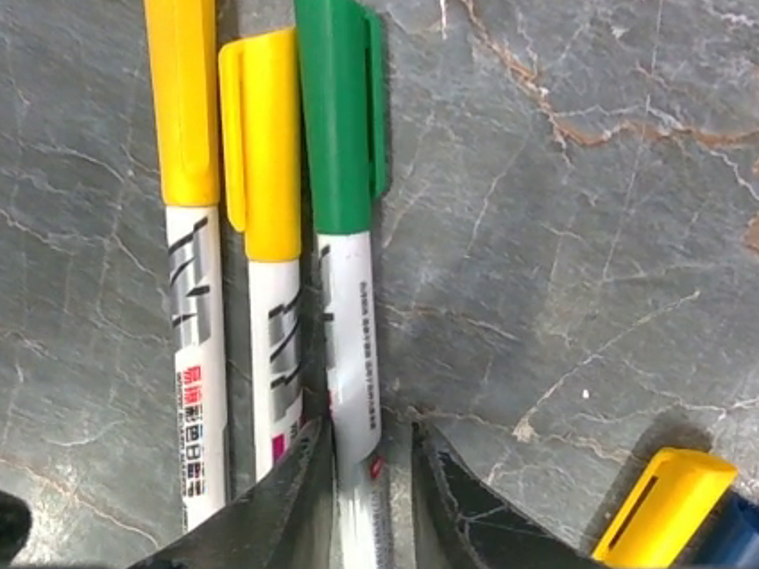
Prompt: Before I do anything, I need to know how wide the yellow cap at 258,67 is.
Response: 1.3 cm

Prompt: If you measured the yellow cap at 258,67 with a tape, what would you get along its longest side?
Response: 3.9 cm

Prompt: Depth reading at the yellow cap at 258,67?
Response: 12.0 cm

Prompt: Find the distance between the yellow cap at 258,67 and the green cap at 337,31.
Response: 1.5 cm

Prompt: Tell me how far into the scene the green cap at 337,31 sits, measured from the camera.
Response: 11.6 cm

